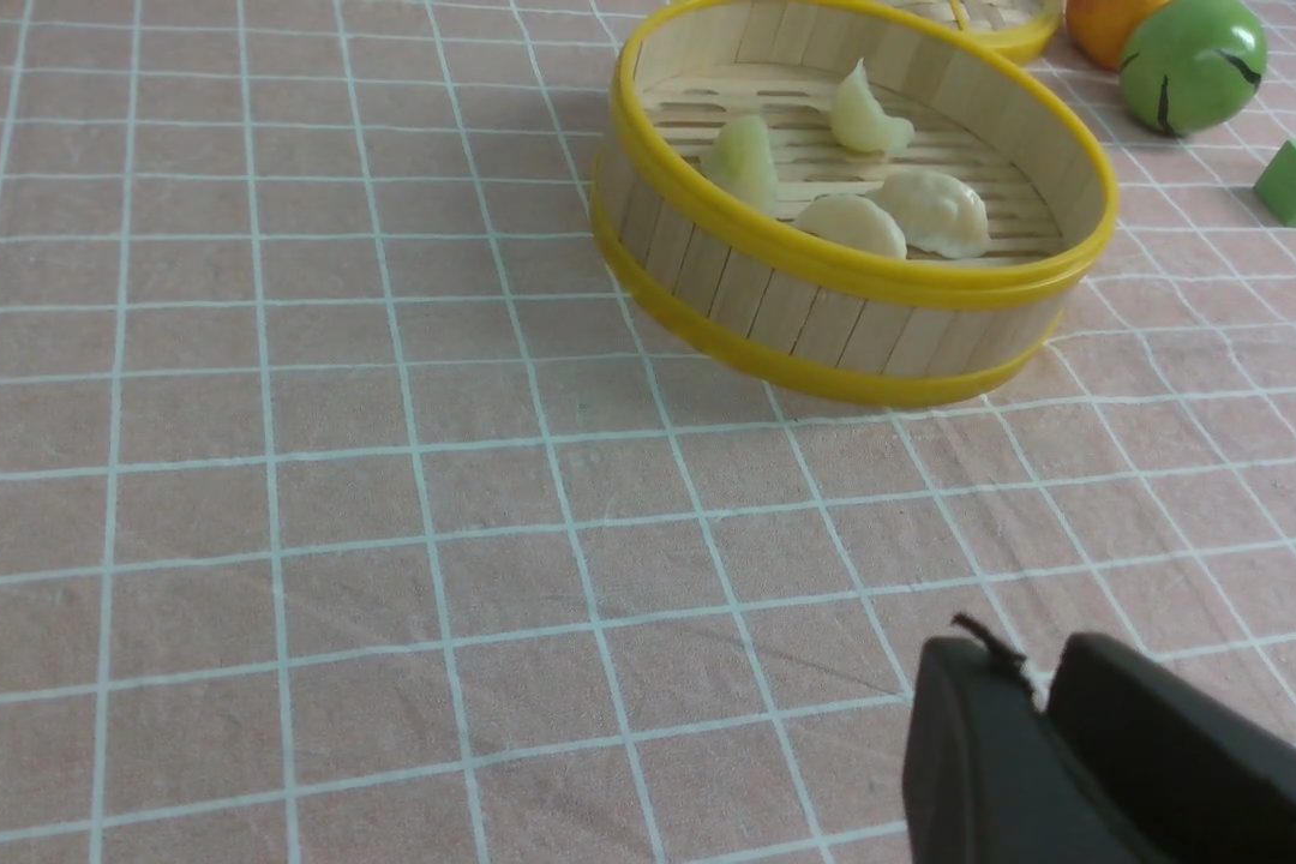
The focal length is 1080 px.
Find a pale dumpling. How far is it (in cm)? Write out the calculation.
Location: (844, 220)
Edge pixels: (806, 207), (904, 237)
Apparent span = sqrt((904 - 806)^2 + (237 - 207)^2) = 102 px
True span ≈ 4.4 cm
Distance = focal length * true span / apparent span = 1080 * 4.4 / 102 = 46.6 cm
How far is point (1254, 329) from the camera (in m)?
0.57
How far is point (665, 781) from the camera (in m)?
0.33
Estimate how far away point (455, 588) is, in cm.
35.8
